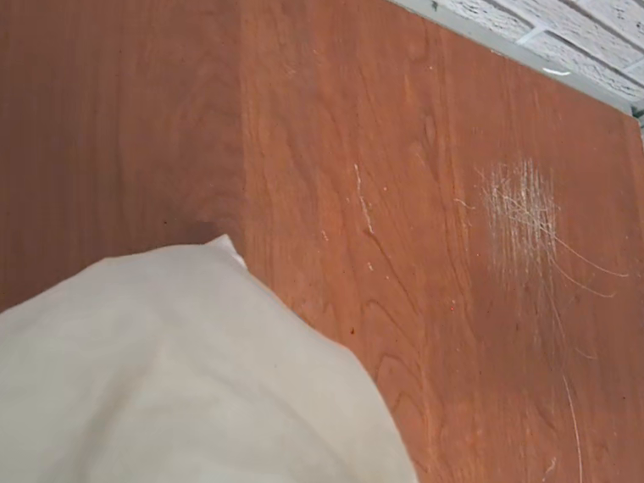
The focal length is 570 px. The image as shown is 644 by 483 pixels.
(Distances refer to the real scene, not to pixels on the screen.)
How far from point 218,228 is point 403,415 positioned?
0.613 feet

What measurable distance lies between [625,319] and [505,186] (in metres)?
0.230

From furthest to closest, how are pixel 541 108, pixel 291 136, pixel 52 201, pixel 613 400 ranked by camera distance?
pixel 541 108 → pixel 613 400 → pixel 291 136 → pixel 52 201

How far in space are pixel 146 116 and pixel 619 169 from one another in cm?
57.3

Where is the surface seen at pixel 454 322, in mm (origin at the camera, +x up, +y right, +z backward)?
(-65, 115, -475)

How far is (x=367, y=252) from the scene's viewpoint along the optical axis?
44.2 cm

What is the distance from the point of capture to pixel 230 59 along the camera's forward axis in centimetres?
41.6

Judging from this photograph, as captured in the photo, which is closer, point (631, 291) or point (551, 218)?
point (551, 218)

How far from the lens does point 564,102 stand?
2.089 ft

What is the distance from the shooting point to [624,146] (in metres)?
0.696

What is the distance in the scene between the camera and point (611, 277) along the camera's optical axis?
0.616m

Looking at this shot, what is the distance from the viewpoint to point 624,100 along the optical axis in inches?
30.06

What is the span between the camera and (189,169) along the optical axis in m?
0.384

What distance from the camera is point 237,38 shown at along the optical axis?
0.422 meters

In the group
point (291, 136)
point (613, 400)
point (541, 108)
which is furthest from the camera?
point (541, 108)

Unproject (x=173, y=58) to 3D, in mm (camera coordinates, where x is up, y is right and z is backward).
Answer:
(110, -91, -394)

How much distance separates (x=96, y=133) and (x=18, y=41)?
2.27 inches

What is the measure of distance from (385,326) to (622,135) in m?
0.478

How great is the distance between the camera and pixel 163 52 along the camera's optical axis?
1.283ft

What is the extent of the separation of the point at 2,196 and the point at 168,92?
10.9 centimetres

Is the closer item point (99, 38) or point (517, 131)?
point (99, 38)

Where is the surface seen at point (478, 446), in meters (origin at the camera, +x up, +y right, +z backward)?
(-0.160, 0.132, -0.461)

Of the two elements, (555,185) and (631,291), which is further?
(631,291)
